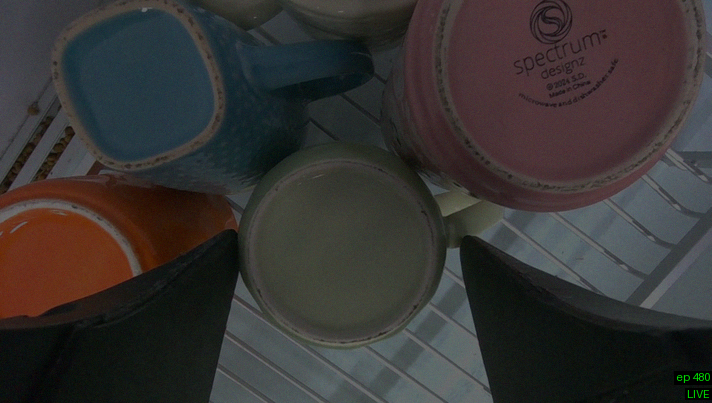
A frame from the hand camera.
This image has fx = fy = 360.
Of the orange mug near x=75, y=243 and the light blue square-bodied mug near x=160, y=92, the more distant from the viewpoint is the orange mug.
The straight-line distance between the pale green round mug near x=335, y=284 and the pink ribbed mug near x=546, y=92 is 91 millimetres.
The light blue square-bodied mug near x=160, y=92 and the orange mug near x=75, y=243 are 72 millimetres apart.
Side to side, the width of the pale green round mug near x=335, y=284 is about 76 millimetres.
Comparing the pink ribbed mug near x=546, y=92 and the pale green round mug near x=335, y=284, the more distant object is the pale green round mug.
